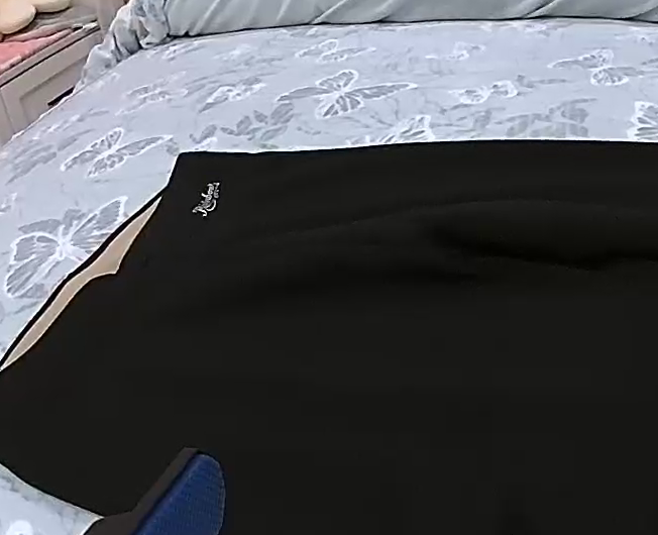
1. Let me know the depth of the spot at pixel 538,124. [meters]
0.530 meters
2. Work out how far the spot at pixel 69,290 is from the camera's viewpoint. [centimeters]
44.8 centimeters
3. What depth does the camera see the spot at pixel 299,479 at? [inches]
10.5 inches
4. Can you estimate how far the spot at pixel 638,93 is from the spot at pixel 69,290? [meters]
0.555 meters
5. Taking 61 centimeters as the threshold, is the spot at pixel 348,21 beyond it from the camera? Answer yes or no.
Yes
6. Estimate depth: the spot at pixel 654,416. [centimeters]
24.5 centimeters
